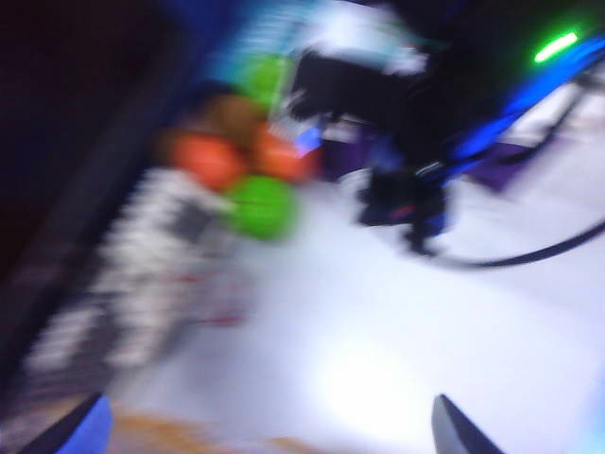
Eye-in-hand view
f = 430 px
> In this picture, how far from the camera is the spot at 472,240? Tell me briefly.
Maybe 44.3 cm.
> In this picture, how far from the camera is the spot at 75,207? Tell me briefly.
Maybe 44.4 cm.
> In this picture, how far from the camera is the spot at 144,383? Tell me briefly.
Maybe 54.5 cm.
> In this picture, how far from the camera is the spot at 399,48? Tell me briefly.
Maybe 44.8 cm.
